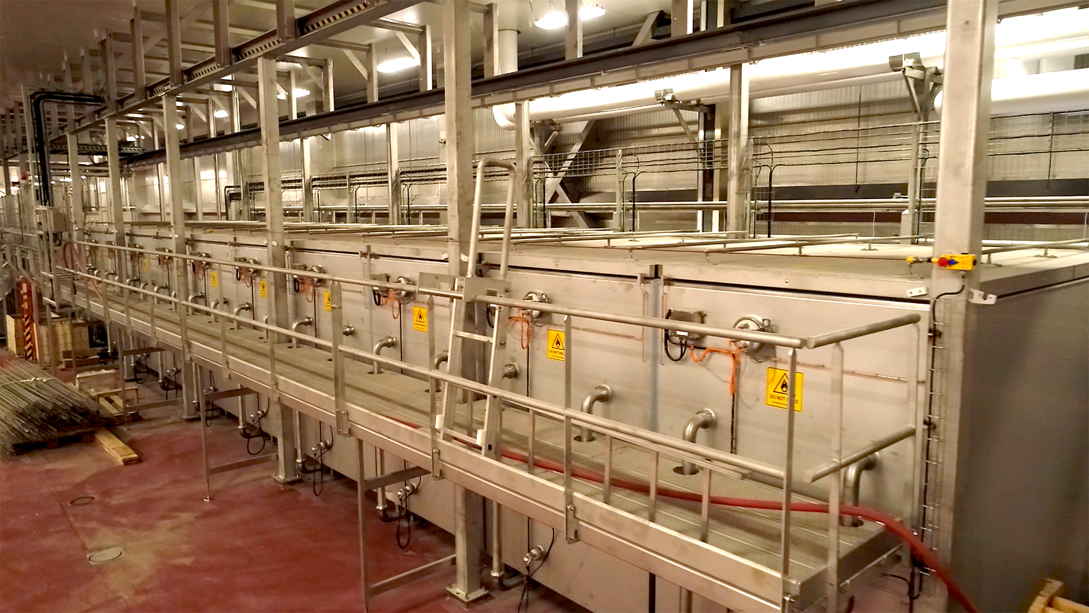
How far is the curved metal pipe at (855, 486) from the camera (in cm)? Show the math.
Edges: (870, 454), (851, 526)
Real size ≈ 26.0 cm
Size in the image = √((870 − 851)² + (526 − 454)²) = 74 px
Focal length ≈ 680 px
Distance from the camera = focal length × real size / size in the image = 680 × 26.0 / 74 = 238.9 cm
